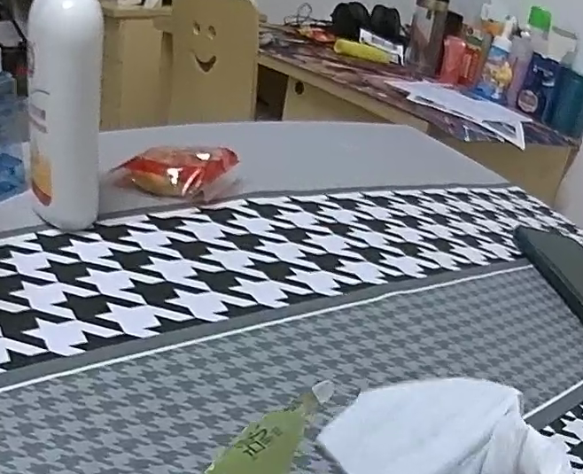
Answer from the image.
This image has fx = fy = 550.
The spot at (167, 467) appears at a camera distance of 0.18 metres.
Seen from the camera, the spot at (228, 274) lies at a depth of 0.29 metres.
Measured point to point, the spot at (167, 467) and the spot at (87, 387) are 0.05 metres apart.
The spot at (299, 363) has a depth from the camera of 0.24 metres.
From where the picture was taken, the spot at (186, 104) is about 1.29 metres away.
A straight line from the spot at (228, 274) to the spot at (299, 363) would be 0.08 metres long.
